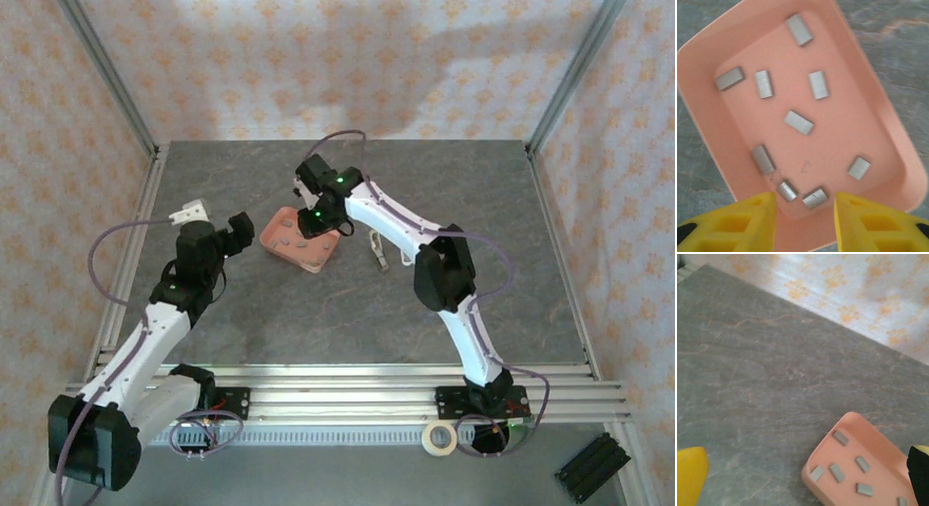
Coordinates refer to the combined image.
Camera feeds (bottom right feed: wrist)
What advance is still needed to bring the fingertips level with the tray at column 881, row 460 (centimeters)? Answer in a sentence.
The approach depth from the fingertips to the tray at column 881, row 460 is about 17.5 cm.
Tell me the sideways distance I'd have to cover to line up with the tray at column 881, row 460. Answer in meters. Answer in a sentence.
The side-to-side move that centers the gripper on the tray at column 881, row 460 is 0.121 m to the right.
